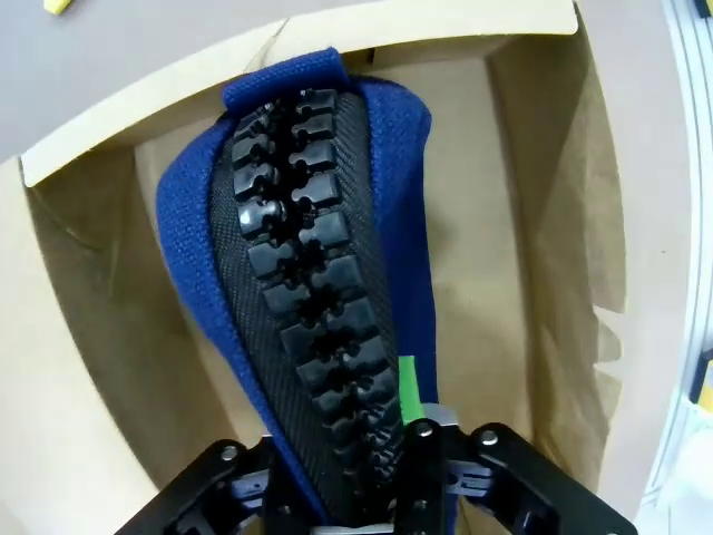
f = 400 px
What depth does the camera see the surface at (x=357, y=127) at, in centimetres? 7.7 cm
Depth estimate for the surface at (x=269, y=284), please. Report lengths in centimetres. 6.9 cm
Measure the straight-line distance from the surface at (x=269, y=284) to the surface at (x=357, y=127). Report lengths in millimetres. 35 mm
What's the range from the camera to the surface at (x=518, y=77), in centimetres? 14.5 cm
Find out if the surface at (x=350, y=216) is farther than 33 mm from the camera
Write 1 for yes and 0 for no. 1
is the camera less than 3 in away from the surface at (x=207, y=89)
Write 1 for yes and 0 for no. 0
